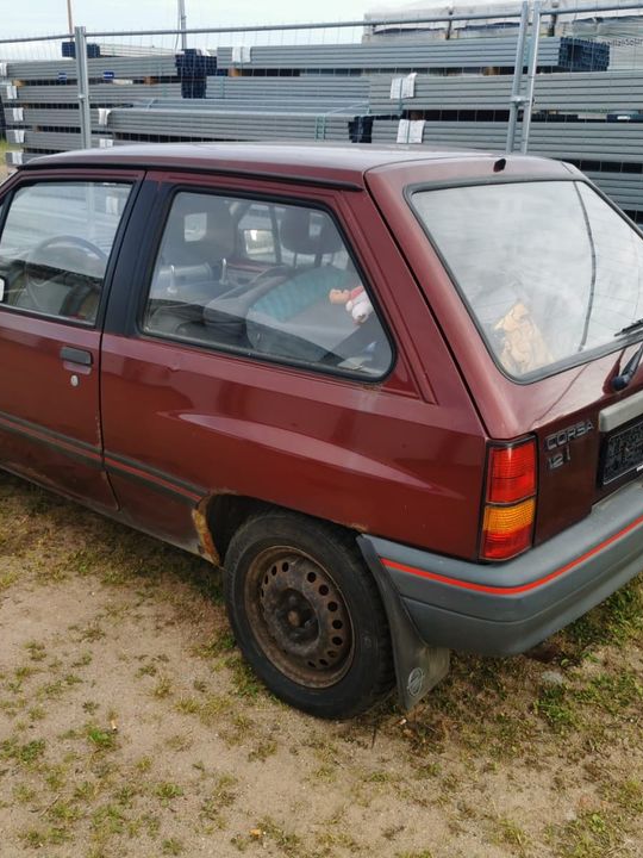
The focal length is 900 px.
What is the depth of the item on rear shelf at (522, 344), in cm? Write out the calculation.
Opposite edges: (512, 305), (540, 368)
Actual size: about 19.7 cm
Apparent size = sqrt((540 - 512)^2 + (368 - 305)^2) = 69 px
Distance from the camera = focal length * actual size / apparent size = 900 * 19.7 / 69 = 257.0 cm
